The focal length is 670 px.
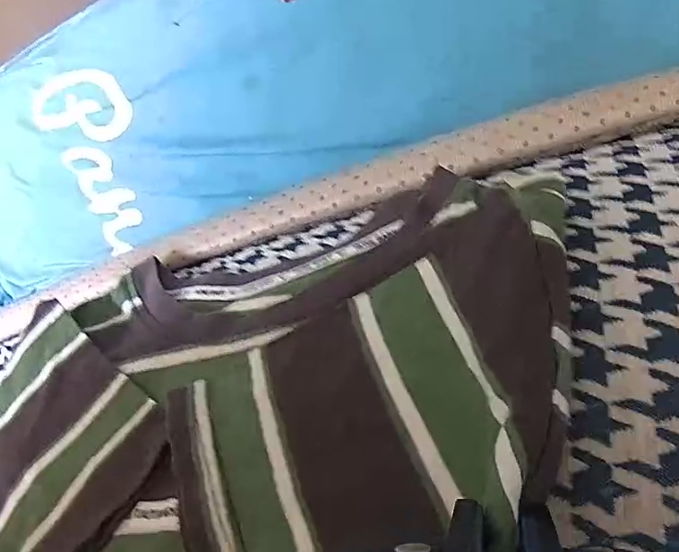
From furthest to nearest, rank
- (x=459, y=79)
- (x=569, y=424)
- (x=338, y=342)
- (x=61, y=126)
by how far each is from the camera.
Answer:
(x=61, y=126) > (x=459, y=79) > (x=338, y=342) > (x=569, y=424)

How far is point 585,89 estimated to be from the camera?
0.322 m

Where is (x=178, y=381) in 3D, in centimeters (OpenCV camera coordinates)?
(-7.2, 4.4, 28.8)

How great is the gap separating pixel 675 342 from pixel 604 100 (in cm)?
16.5

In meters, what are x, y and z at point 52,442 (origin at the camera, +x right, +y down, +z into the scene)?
(-0.142, 0.074, 0.295)

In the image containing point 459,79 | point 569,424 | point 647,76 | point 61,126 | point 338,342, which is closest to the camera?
point 569,424

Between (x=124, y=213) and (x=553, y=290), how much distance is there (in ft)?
1.055

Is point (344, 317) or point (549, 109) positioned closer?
point (344, 317)

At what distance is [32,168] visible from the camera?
1.480 feet

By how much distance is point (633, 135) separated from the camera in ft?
0.985

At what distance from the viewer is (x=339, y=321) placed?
0.862 feet

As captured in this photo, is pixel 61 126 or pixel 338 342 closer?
pixel 338 342

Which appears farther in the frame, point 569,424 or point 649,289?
point 649,289

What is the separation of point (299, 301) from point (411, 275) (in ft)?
0.183

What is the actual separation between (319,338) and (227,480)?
6.6cm

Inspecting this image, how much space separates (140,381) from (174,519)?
8.8cm

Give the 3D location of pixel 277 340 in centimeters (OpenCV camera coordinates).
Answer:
(-2.6, 2.6, 27.2)

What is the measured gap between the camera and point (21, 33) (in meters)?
1.654

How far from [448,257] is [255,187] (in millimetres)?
179

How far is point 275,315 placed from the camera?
292 mm

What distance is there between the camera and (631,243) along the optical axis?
230 mm

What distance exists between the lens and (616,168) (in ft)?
0.904

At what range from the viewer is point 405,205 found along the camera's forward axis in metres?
0.310
